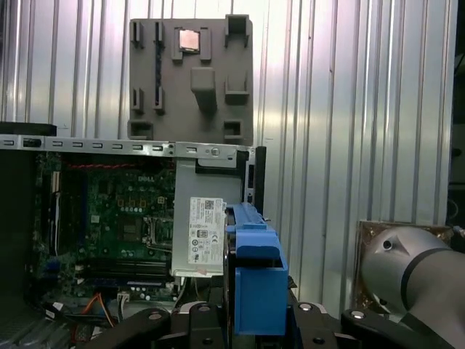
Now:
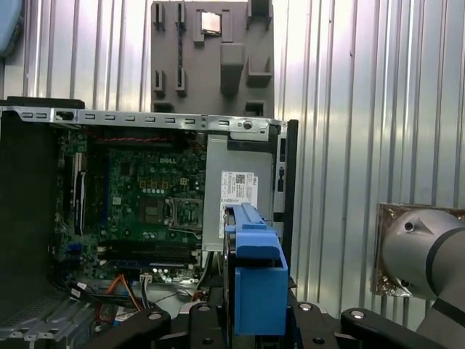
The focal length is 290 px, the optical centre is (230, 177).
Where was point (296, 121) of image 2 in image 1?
[264, 147]
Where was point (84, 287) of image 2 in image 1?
[60, 307]
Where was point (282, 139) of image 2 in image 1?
[250, 166]
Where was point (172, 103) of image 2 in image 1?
[150, 121]
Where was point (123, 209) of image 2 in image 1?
[101, 227]
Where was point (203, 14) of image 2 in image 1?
[181, 31]
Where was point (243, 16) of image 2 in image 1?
[222, 33]
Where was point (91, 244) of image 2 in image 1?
[70, 262]
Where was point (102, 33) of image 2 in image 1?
[81, 50]
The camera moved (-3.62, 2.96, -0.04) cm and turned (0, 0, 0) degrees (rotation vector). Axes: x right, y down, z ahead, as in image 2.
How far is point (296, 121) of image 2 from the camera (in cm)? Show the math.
In image 1: (264, 147)
Lens distortion: small
Without the rotation = (264, 147) rotated by (0, 0, 0) degrees = (264, 147)
Parallax in x = 264 - 296 = -32 px
Pixels from centre = 264 - 230 = 34 px
Depth = (focal length * move right - pixels from centre * move ahead) / parallax = (290 * (-3.62) - 34 * (-0.04)) / (-32) = (-1049.8 - (-1.36)) / (-32) = -1048.44 / (-32) = 32.8 cm
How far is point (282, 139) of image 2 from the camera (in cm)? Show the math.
In image 1: (250, 166)
Lens distortion: small
Without the rotation = (250, 166) rotated by (0, 0, 0) degrees = (250, 166)
Parallax in x = 250 - 282 = -32 px
Pixels from centre = 250 - 230 = 20 px
Depth = (focal length * move right - pixels from centre * move ahead) / parallax = (290 * (-3.62) - 20 * (-0.04)) / (-32) = (-1049.8 - (-0.8)) / (-32) = -1049 / (-32) = 32.8 cm
